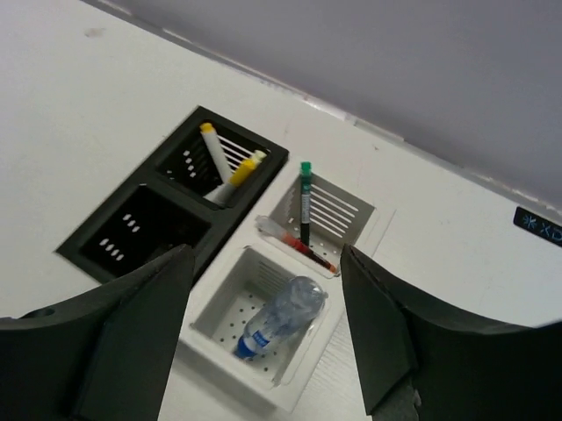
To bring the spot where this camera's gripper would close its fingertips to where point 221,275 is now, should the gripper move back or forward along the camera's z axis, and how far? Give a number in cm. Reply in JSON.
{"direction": "forward", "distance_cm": 11.7}

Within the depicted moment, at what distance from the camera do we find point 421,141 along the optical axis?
527mm

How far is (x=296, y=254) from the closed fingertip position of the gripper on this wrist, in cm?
13.1

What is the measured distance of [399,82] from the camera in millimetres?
470

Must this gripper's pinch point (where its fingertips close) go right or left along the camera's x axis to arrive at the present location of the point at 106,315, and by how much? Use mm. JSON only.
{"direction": "left", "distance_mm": 33}

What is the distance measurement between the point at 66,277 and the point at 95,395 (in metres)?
0.38

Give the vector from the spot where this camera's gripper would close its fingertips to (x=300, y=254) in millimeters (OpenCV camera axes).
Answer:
(22, 15, 129)

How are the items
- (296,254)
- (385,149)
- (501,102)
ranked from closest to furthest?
(296,254)
(501,102)
(385,149)

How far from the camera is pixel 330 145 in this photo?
499mm

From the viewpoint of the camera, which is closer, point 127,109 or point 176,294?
point 176,294

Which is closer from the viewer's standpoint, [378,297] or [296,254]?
[378,297]

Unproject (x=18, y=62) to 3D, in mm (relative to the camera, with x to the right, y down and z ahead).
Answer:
(-414, -240, 535)

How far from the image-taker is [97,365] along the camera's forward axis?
0.07 metres

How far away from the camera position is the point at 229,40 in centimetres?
56.9

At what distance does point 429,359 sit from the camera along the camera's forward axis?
6.5 centimetres

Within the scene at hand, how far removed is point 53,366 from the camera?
5.9cm

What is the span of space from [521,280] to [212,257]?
0.38 metres

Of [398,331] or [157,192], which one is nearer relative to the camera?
[398,331]

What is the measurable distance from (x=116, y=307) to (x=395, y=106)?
1.654 ft

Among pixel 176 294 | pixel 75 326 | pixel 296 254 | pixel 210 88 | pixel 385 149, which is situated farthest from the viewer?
pixel 210 88

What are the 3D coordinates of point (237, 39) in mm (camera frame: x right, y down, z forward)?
(-72, -288, 559)

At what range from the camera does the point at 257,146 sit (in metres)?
0.33

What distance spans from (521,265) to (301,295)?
337 millimetres

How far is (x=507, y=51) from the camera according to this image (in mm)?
373

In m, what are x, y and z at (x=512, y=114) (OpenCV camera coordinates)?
(0.288, -0.126, 0.423)

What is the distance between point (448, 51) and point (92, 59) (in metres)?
0.53
